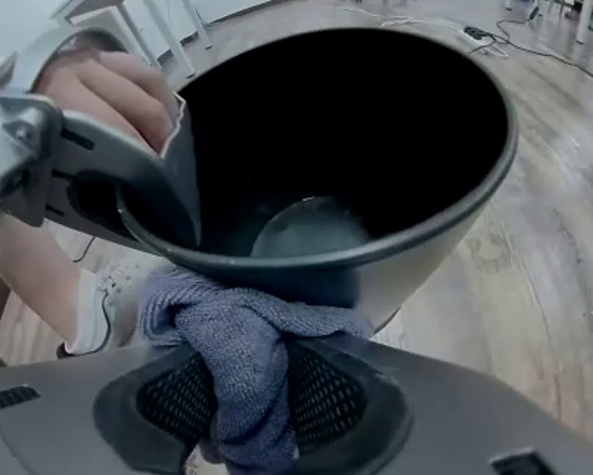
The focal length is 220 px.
As for the surface at [227, 314] and the surface at [376, 335], the farther away is the surface at [376, 335].
By my estimate, the surface at [167, 176] is 9 cm from the camera.
The estimated depth of the surface at [68, 279] from the camera is 20 cm.
